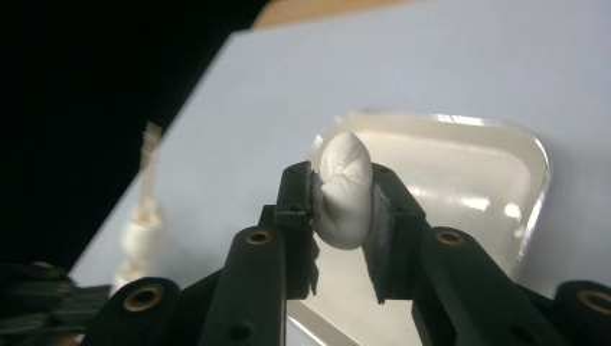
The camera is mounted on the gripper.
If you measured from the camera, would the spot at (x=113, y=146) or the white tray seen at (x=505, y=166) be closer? the white tray seen at (x=505, y=166)
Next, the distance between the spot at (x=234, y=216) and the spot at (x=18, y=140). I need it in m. 0.681 m
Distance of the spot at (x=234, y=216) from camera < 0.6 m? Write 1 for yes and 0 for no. 1
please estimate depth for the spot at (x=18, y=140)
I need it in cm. 67.3 cm
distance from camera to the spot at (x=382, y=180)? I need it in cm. 9.2 cm
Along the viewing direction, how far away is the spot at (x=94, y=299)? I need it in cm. 20.8 cm
